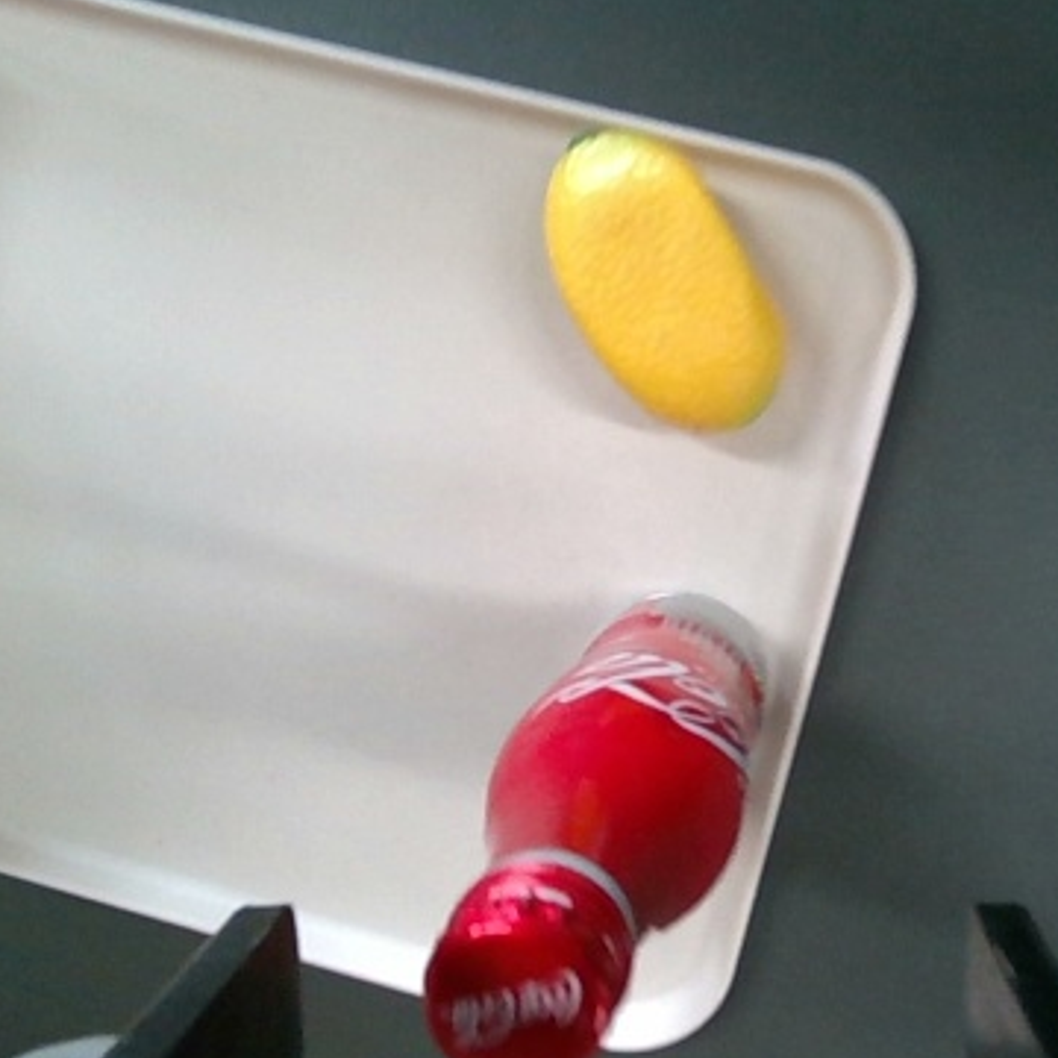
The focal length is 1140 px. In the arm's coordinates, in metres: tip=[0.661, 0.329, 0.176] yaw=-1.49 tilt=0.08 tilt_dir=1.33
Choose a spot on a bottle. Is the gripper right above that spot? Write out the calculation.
Bottle: at (615, 818)
Spot straight below the gripper: (670, 775)
Offset right in the picture ≈ -0.008 m
Offset up in the picture ≈ -0.003 m
Picture right, in the arm's axes = (cos(yaw), sin(yaw)) = (cos(-1.49), sin(-1.49)) = (0.081, -0.997)
Picture up, in the arm's axes = (-sin(yaw), cos(yaw)) = (0.997, 0.081)
Move = offset right × picture right + offset up × picture up = -0.008 × (0.081, -0.997) + (-0.003) × (0.997, 0.081) = (-0.004, 0.008) m
New position = tip + move = (0.661, 0.329) + (-0.004, 0.008) = (0.657, 0.337) m
Length of the move = √((-0.004)² + 0.008²) = 0.009 m
Lined up (within 0.02 m)? 0.009 < 0.02, so yes
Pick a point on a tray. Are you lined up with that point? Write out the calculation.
Tray: at (177, 506)
Spot straight below the gripper: (670, 775)
Offset right in the picture ≈ -0.165 m
Offset up in the picture ≈ 0.045 m
Picture right, in the arm's axes = (cos(yaw), sin(yaw)) = (cos(-1.49), sin(-1.49)) = (0.081, -0.997)
Picture up, in the arm's axes = (-sin(yaw), cos(yaw)) = (0.997, 0.081)
Move = offset right × picture right + offset up × picture up = -0.165 × (0.081, -0.997) + 0.045 × (0.997, 0.081) = (0.031, 0.168) m
New position = tip + move = (0.661, 0.329) + (0.031, 0.168) = (0.692, 0.497) m
Length of the move = √(0.031² + 0.168²) = 0.171 m
Lined up (within 0.02 m)? 0.171 ≥ 0.02, so no
